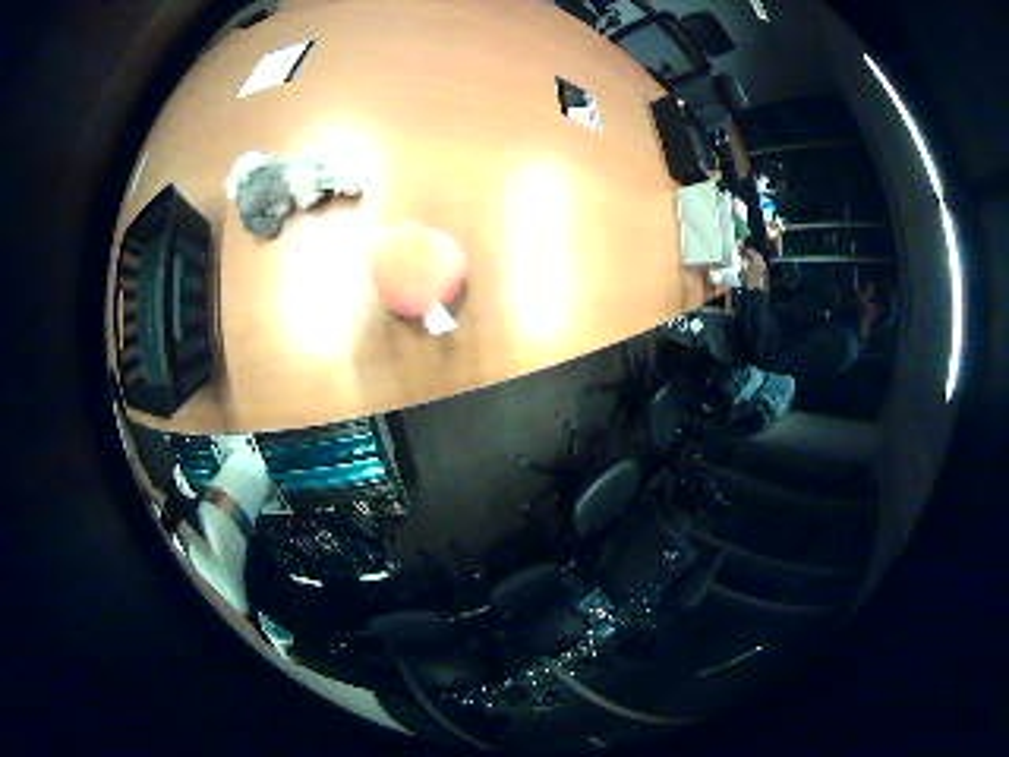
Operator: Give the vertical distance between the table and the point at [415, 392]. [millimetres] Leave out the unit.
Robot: 0
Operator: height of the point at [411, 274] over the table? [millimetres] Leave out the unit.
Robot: 95
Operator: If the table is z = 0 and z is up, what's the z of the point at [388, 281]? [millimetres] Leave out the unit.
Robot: 72
